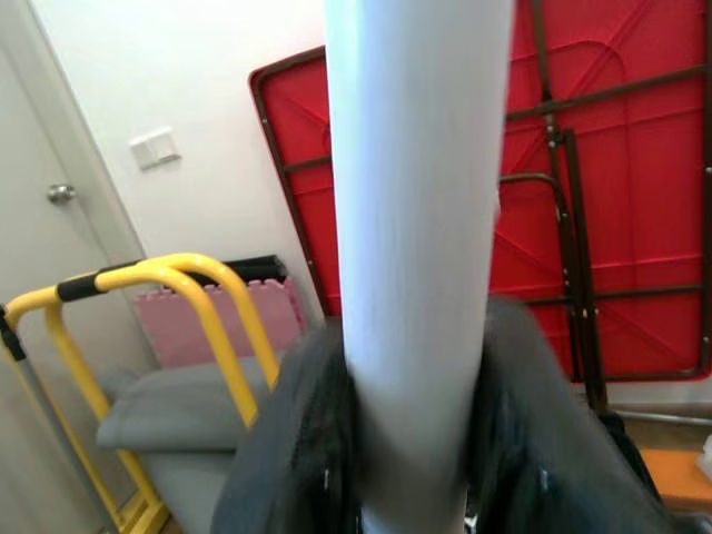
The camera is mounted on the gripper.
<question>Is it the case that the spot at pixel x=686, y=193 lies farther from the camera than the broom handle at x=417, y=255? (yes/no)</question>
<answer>Yes.</answer>
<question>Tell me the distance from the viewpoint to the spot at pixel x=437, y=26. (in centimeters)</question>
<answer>6.7 cm.</answer>
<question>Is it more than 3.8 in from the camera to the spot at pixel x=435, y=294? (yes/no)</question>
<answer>No.</answer>
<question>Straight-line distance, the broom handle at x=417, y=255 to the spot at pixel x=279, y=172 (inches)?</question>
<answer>39.0 in.</answer>
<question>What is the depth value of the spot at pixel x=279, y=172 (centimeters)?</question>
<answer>101.5 cm.</answer>
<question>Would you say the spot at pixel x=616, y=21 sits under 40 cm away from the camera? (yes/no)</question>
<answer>No.</answer>
